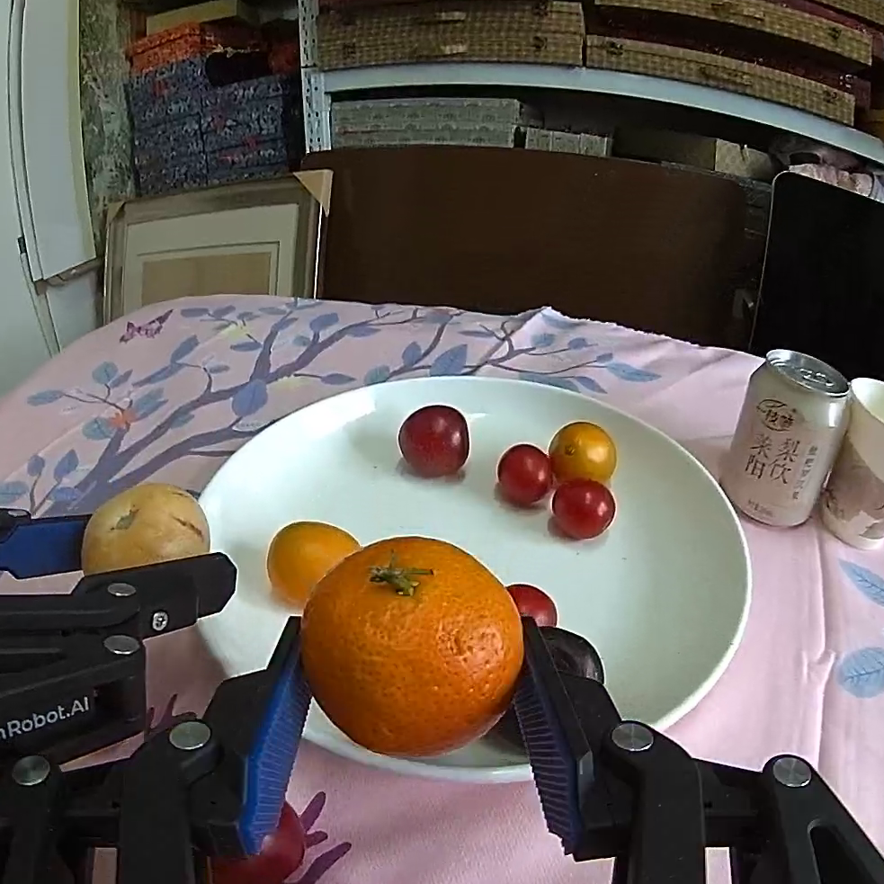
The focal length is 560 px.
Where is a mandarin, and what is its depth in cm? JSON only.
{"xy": [412, 643], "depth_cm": 9.2}
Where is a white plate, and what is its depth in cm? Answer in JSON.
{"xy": [657, 591], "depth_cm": 23.3}
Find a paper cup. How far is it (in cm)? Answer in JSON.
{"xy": [871, 452], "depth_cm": 22.1}
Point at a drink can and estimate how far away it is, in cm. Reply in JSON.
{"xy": [797, 400], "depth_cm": 23.3}
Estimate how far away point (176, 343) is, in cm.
48.9
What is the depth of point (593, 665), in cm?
17.0
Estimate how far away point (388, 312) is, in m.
0.512
